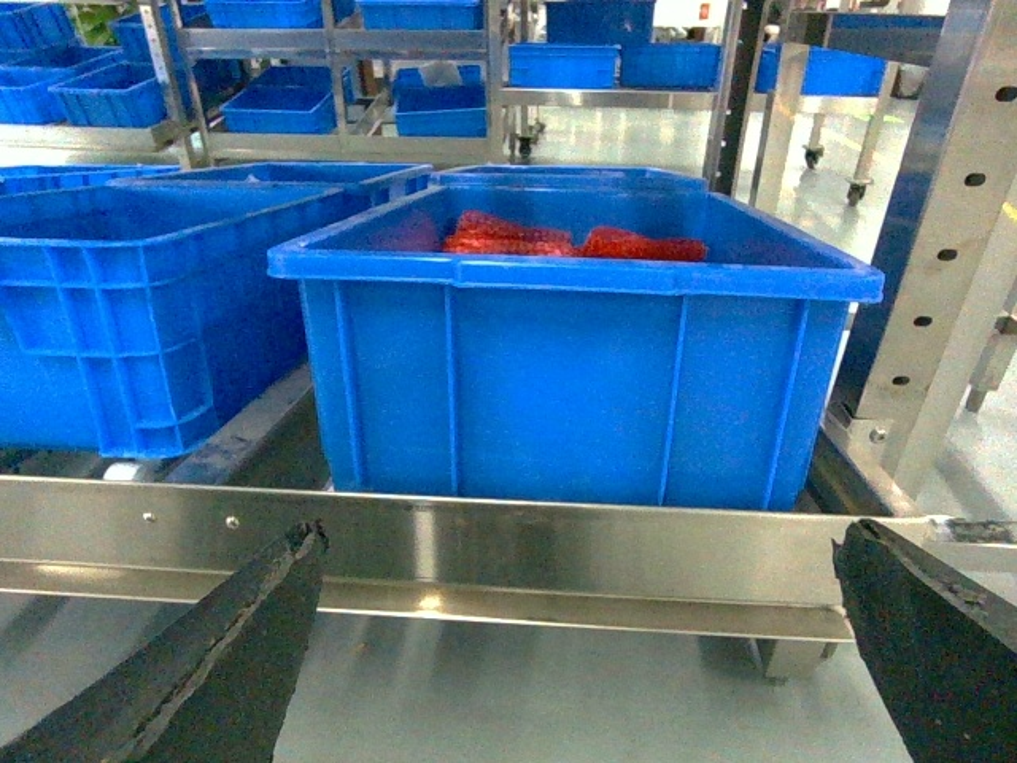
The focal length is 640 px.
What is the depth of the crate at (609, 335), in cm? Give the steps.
Real size ≈ 32.0 cm
Endpoints: (304, 322), (841, 345)
Apparent size = √((841 − 304)² + (345 − 322)²) = 537 px
Depth = focal length × real size / apparent size = 640 × 32.0 / 537 = 38.1 cm
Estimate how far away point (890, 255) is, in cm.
46.1
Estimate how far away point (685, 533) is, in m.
0.398
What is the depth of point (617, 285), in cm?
34.8
